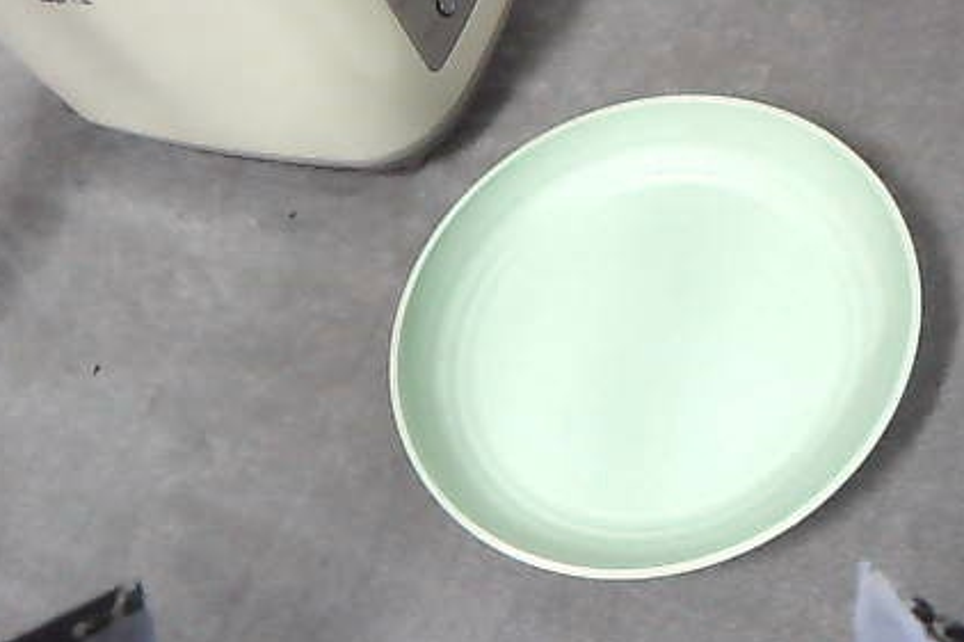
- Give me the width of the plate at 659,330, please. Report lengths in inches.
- 7.8 inches.
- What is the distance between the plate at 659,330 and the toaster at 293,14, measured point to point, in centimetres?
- 18.0 centimetres.
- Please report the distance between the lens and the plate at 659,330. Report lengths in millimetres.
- 395 millimetres.
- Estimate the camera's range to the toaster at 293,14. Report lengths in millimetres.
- 382 millimetres.
